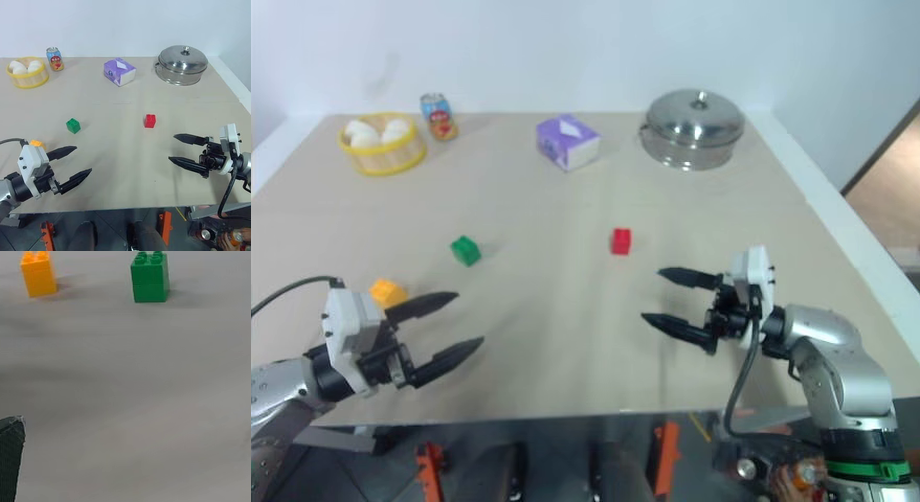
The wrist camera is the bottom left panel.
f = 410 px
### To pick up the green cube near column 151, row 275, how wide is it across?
3.5cm

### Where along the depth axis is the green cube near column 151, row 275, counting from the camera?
37.4cm

